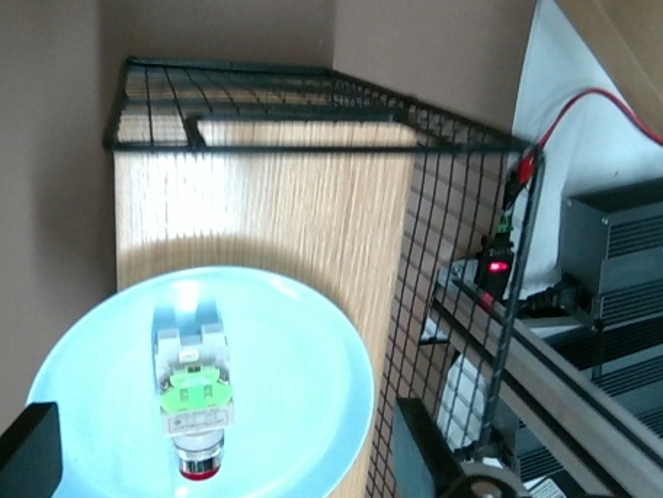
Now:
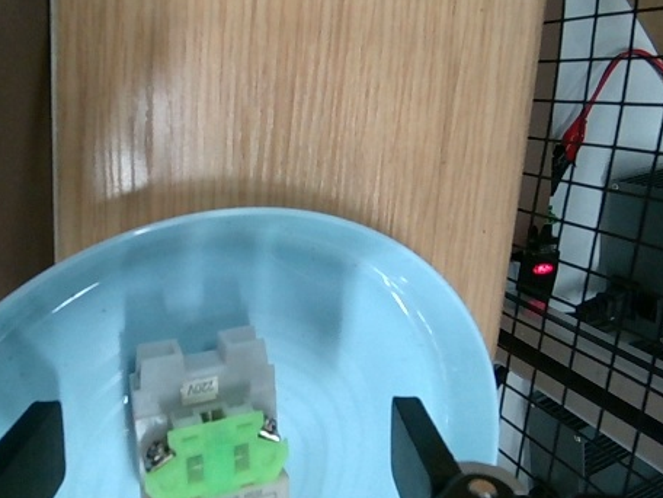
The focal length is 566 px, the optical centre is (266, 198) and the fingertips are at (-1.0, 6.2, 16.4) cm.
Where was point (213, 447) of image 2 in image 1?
[192, 385]
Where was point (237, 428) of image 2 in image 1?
[205, 377]
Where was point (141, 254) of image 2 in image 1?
[161, 286]
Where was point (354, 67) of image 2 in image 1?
[285, 180]
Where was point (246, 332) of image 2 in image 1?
[216, 327]
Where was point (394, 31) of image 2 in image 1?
[311, 159]
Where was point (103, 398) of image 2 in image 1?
[142, 355]
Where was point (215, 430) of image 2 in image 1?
[194, 377]
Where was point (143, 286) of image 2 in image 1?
[163, 301]
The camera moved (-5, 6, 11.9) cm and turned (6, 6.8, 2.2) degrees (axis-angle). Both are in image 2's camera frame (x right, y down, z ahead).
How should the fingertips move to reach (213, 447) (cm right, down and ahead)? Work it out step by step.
Same point in image 1: (192, 385)
Lens distortion: small
Corrected for the turn = (192, 385) rotated by (-6, -6.8, -2.2) degrees = (127, 463)
Parallax in x = 127 − 213 = -86 px
Pixels from centre = 127 − 266 = -139 px
Depth = (focal length × move right − pixels from centre × move ahead) ÷ parallax = (566 × (-5) − (-139) × 11.9) ÷ (-86) = (-2830 − (-1654.1)) ÷ (-86) = -1175.9 ÷ (-86) = 13.7 cm
Right of the camera = (x − centre x) × depth ÷ focal length = (213 − 266) × 13.7 ÷ 566 = -1.3 cm
Down from the camera = (y − centre y) × depth ÷ focal length = (447 − 198) × 13.7 ÷ 566 = 6.0 cm
From the fingertips = (right, down, depth) − fingertips = (-1.3, 6.0, 13.7) − (-1.0, 6.2, 16.4) = (-0.3, -0.2, -2.7) cm
Is that point where the fingertips would close? maybe
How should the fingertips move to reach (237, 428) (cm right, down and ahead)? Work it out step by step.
Same point in image 1: (205, 377)
Lens distortion: small
Corrected for the turn = (205, 377) rotated by (-6, -6.8, -2.2) degrees = (140, 453)
Parallax in x = 140 − 237 = -97 px
Pixels from centre = 140 − 266 = -126 px
Depth = (focal length × move right − pixels from centre × move ahead) ÷ parallax = (566 × (-5) − (-126) × 11.9) ÷ (-97) = (-2830 − (-1499.4)) ÷ (-97) = -1330.6 ÷ (-97) = 13.7 cm
Right of the camera = (x − centre x) × depth ÷ focal length = (237 − 266) × 13.7 ÷ 566 = -0.7 cm
Down from the camera = (y − centre y) × depth ÷ focal length = (428 − 198) × 13.7 ÷ 566 = 5.6 cm
From the fingertips = (right, down, depth) − fingertips = (-0.7, 5.6, 13.7) − (-1.0, 6.2, 16.4) = (0.3, -0.6, -2.7) cm
Is that point where the fingertips would close? maybe
